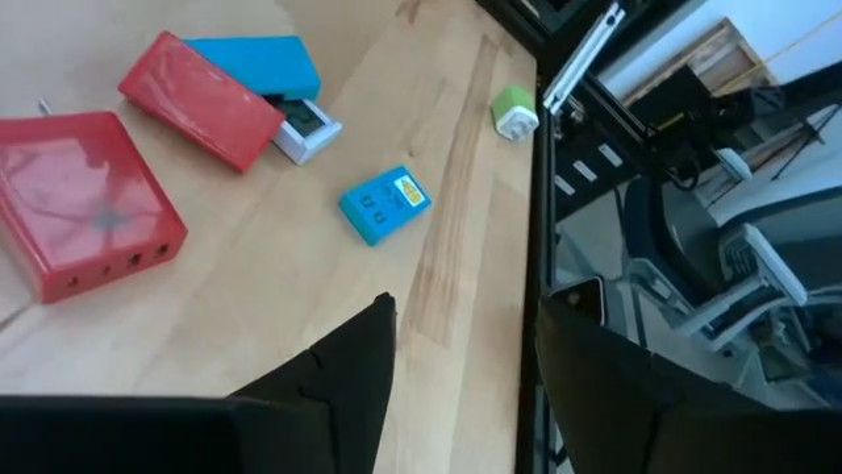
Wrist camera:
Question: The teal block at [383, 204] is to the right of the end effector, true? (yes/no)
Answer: No.

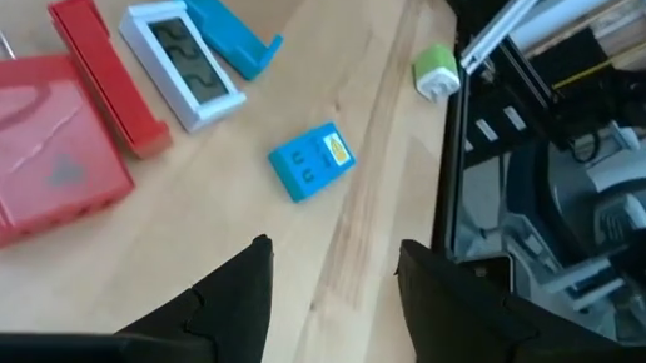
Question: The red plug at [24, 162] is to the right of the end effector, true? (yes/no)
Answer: No.

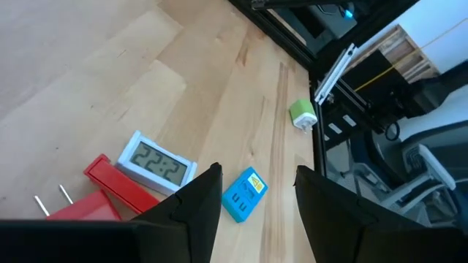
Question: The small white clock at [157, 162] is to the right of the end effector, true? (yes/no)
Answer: No.

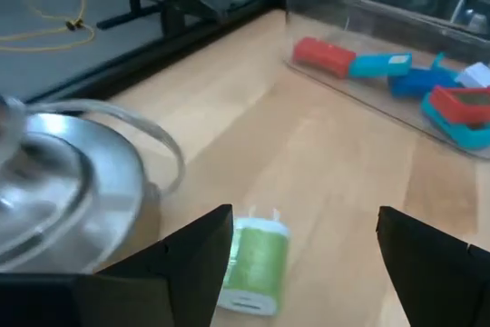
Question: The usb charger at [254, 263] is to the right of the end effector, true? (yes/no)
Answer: No.

